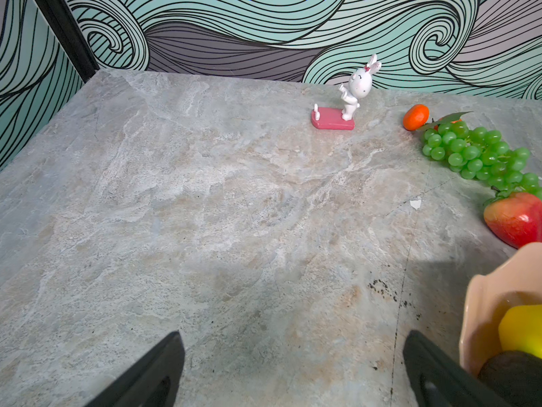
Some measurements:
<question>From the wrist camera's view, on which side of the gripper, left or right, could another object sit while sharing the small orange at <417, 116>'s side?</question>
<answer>right</answer>
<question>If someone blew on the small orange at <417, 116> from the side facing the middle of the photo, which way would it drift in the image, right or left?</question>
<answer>right</answer>
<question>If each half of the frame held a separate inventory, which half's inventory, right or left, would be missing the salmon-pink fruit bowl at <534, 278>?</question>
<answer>left</answer>
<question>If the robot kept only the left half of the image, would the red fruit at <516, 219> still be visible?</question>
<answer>no</answer>
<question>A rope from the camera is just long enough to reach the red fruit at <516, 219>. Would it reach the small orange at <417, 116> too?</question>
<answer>no</answer>
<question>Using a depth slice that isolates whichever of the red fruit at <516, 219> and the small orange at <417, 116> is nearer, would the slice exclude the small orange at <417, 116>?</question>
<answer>yes</answer>
